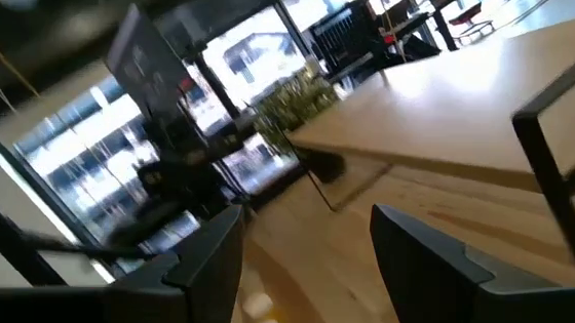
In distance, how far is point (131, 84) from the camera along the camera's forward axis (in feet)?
4.257

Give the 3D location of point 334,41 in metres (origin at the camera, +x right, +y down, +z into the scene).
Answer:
(0.329, -0.851, 2.358)

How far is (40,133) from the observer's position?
111.61 inches

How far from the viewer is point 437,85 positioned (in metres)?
0.330

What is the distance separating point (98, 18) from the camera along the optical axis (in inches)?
110.77

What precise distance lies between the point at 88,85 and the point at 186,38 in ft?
3.161

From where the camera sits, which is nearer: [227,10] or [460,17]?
[227,10]

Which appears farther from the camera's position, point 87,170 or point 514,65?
point 87,170

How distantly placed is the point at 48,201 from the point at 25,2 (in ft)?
5.310

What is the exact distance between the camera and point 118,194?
3.123 meters

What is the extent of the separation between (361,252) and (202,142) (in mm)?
335

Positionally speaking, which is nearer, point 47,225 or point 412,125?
point 412,125

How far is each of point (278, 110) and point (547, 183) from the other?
19.09 inches

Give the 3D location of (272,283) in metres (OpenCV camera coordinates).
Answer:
(-0.021, 0.168, 0.460)

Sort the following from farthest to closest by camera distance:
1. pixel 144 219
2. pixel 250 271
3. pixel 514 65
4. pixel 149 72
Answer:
pixel 149 72, pixel 144 219, pixel 250 271, pixel 514 65

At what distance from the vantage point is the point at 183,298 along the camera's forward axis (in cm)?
5.5

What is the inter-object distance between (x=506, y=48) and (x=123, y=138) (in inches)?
127.40

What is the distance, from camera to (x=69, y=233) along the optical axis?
9.615 feet

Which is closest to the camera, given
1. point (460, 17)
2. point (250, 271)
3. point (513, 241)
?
point (513, 241)

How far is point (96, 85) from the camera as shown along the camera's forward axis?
290.3cm

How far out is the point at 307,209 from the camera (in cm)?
60.7

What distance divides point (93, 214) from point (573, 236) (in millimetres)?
3555

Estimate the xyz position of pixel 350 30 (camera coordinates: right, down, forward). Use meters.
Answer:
(0.444, -0.930, 2.355)
